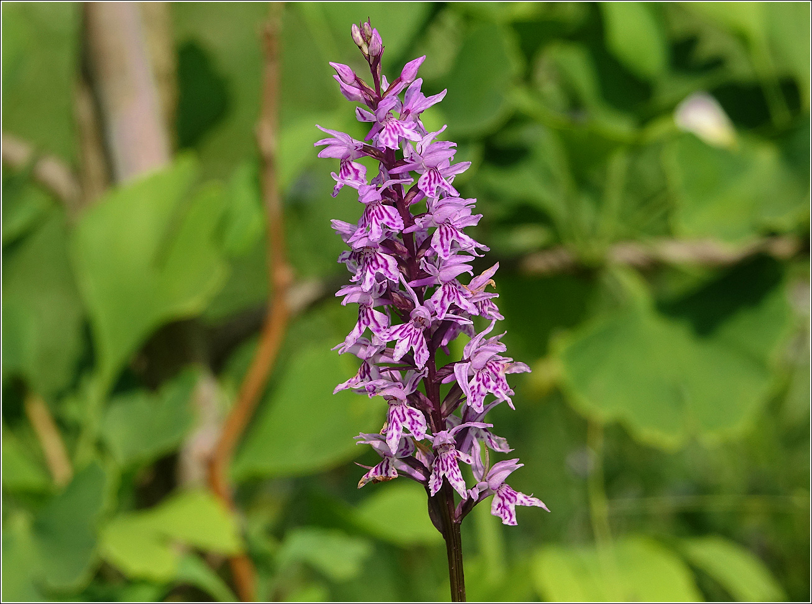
How far away from the viewer does the brown twig seen at <663, 255> sit? Tell me briefly.

It's roughly 29.2 cm from the lens.

What is the direct line distance between the surface at <206, 222> and the surface at <648, 379>? Tell me briefly.

~11.4 cm

is the surface at <667, 330> behind the surface at <421, 409> depth-wise
Yes or no?

yes

